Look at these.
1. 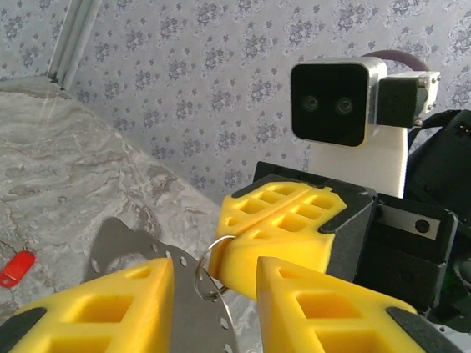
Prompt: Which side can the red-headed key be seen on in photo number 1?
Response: left

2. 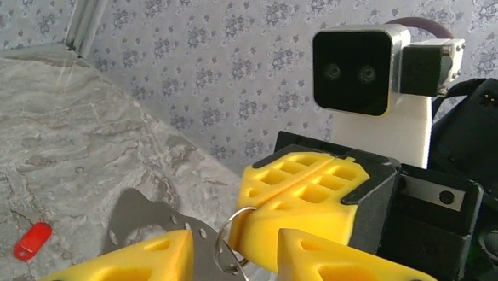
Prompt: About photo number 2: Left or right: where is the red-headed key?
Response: left

